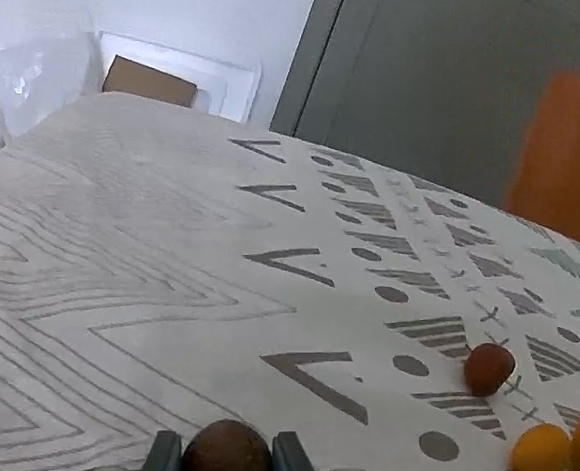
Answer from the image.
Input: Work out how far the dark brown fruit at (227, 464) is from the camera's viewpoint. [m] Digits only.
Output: 0.13
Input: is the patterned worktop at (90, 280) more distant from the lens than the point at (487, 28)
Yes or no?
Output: No
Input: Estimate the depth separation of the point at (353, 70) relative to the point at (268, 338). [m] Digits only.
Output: 1.42
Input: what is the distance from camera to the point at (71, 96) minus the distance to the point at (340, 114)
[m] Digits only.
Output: -0.28
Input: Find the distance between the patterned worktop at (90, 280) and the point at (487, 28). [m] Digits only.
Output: 1.66
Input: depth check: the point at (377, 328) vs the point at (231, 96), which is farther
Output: point at (231, 96)
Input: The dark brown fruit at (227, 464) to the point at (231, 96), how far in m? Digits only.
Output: 1.59
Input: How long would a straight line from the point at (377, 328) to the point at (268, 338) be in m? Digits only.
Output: 0.06
